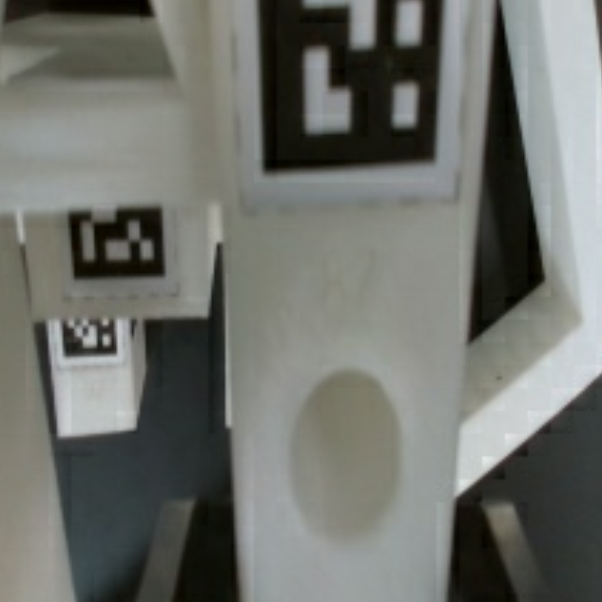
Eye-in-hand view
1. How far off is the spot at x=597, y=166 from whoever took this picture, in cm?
About 18.7 cm.
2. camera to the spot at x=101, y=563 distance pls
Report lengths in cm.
About 23.3 cm.
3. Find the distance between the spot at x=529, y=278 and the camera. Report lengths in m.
About 0.226 m.
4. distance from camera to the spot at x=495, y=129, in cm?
About 20.8 cm.
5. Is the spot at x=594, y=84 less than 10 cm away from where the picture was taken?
No.
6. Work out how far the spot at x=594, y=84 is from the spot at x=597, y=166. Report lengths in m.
About 0.020 m.
